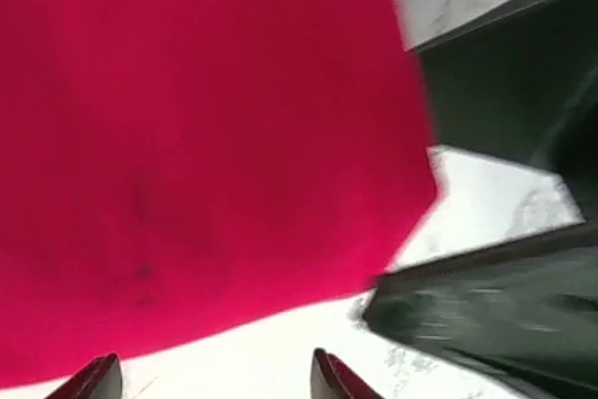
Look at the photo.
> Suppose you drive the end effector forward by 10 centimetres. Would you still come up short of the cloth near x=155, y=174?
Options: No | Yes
No
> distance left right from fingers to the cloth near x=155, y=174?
15 millimetres left
